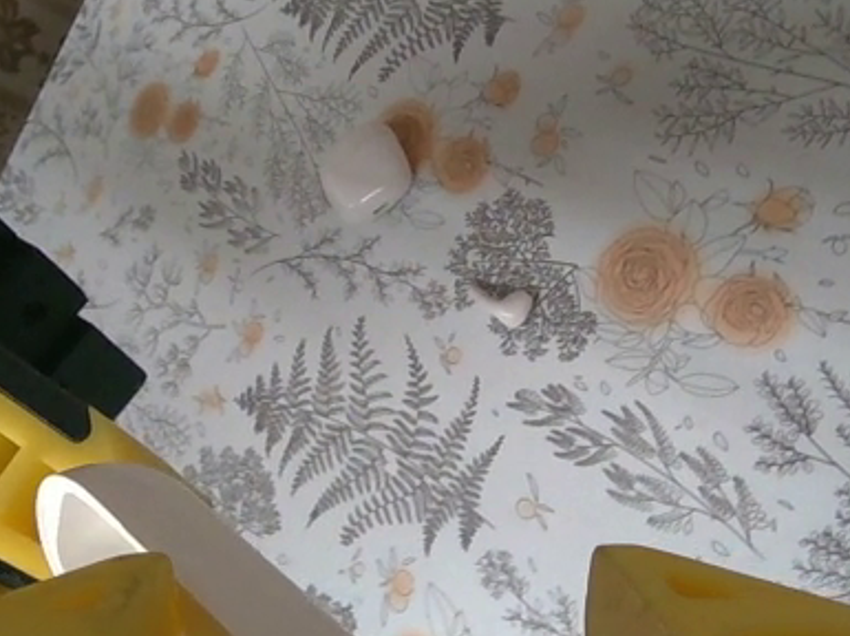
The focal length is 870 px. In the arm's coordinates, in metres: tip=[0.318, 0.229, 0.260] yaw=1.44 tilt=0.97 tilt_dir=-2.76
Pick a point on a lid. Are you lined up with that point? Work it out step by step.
Lid: at (257, 617)
Going straight down, the gripper lands at: (817, 580)
Error right in the picture ≈ -0.012 m
Error up in the picture ≈ -0.003 m
Picture right, in the arm's axes = (cos(yaw), sin(yaw)) = (cos(1.44), sin(1.44)) = (0.130, 0.991)
Picture up, in the arm's axes = (-sin(yaw), cos(yaw)) = (-0.991, 0.130)
Move = error right × picture right + error up × picture up = -0.012 × (0.130, 0.991) + (-0.003) × (-0.991, 0.130) = (0.001, -0.012) m
Goal = tip + move = (0.318, 0.229) + (0.001, -0.012) = (0.319, 0.217) m
Length of the move = √(0.001² + (-0.012)²) = 0.012 m
Lined up (within 0.02 m)? 0.012 < 0.02, so yes
